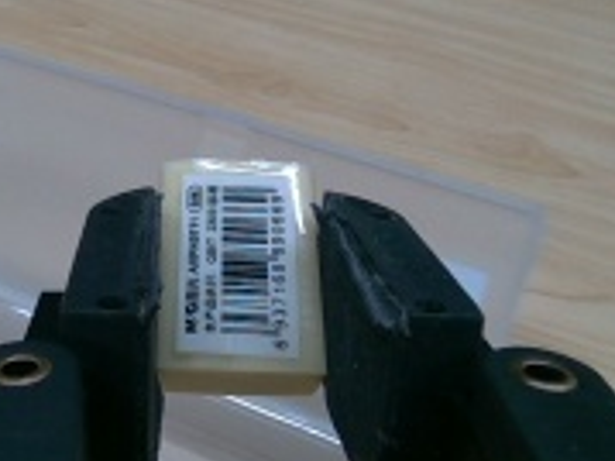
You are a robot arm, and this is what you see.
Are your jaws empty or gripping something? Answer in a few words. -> Gripping something
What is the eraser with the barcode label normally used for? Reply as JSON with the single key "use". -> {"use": "rubbing out pencil marks"}
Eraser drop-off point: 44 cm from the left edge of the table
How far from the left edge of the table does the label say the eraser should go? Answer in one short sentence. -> The eraser should go 44 cm from the left edge of the table.
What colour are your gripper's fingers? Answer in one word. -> Black
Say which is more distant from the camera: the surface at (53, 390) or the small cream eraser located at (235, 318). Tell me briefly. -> The small cream eraser located at (235, 318).
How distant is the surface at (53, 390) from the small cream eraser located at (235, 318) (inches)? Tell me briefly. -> Roughly 1.3 in.
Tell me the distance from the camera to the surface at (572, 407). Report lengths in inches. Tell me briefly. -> I'd estimate 2.8 in.
